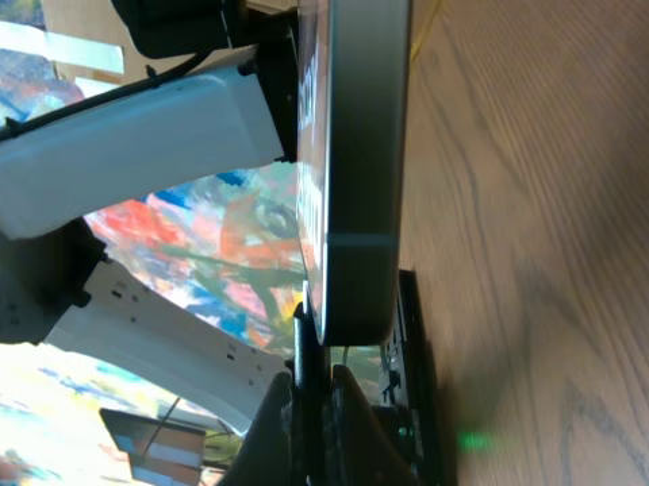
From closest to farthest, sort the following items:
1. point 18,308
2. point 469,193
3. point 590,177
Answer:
point 18,308 < point 590,177 < point 469,193

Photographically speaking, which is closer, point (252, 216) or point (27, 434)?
point (252, 216)

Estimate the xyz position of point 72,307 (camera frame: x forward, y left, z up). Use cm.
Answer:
(29.8, 17.8, -4.5)

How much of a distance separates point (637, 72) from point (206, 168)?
274mm

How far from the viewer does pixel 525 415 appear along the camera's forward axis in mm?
319

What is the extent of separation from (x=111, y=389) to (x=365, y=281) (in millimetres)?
1966

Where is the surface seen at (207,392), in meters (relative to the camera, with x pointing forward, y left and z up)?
(0.351, 0.095, -0.121)

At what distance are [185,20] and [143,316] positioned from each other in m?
0.210

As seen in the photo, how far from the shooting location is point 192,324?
0.353 m

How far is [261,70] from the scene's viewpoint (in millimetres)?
217

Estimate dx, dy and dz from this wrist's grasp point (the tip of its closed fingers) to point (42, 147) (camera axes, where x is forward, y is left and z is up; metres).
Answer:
(0.139, 0.151, 0.087)

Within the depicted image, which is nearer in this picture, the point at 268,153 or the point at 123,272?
the point at 268,153

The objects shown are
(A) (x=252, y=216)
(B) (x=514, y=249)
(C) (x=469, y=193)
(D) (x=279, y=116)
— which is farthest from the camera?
(A) (x=252, y=216)

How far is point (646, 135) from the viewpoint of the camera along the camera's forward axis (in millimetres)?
269

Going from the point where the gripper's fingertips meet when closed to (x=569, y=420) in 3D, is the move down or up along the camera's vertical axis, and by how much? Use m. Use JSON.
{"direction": "down", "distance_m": 0.076}

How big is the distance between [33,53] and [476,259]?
812 millimetres

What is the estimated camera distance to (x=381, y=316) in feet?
0.235

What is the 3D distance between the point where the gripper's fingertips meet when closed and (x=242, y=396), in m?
0.285

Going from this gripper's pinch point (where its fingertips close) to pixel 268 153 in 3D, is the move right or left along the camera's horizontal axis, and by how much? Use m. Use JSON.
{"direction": "left", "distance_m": 0.025}

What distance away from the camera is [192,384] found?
346 mm

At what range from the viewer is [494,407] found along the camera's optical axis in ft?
1.163

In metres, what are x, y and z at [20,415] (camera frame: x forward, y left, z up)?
(1.965, 1.425, -0.810)

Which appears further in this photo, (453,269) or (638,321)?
(453,269)

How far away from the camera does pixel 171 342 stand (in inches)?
13.21

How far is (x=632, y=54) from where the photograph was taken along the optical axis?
0.291m

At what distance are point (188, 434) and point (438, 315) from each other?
60.63 inches

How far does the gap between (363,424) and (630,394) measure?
9.48 inches
